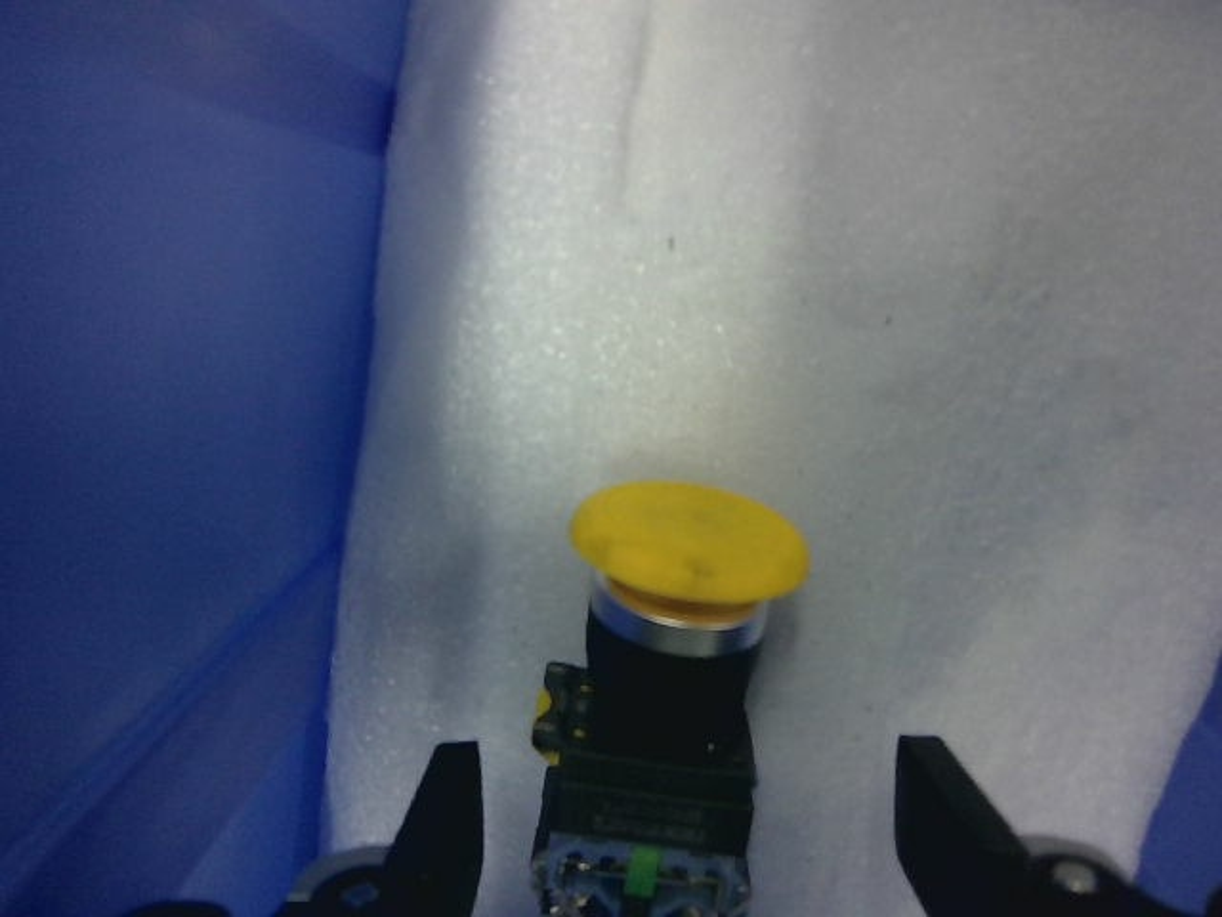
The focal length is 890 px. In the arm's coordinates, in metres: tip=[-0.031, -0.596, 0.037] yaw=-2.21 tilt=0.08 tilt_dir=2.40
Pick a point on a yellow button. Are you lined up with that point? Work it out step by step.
Yellow button: pixel (673, 539)
Where the gripper would land: (684, 779)
Error right in the image ≈ -0.002 m
Error up in the image ≈ 0.046 m
Image right, in the arm's axes = (cos(yaw), sin(yaw)) = (cos(-2.21), sin(-2.21)) = (-0.597, -0.803)
Image up, in the arm's axes = (-sin(yaw), cos(yaw)) = (0.803, -0.597)
Move = error right × image right + error up × image up = -0.002 × (-0.597, -0.803) + 0.046 × (0.803, -0.597) = (0.038, -0.026) m
Goal = tip + move = (-0.031, -0.596) + (0.038, -0.026) = (0.007, -0.622) m
Distance to move = √(0.038² + (-0.026)²) = 0.046 m
Lined up (within 0.02 m)? 0.046 ≥ 0.02, so no
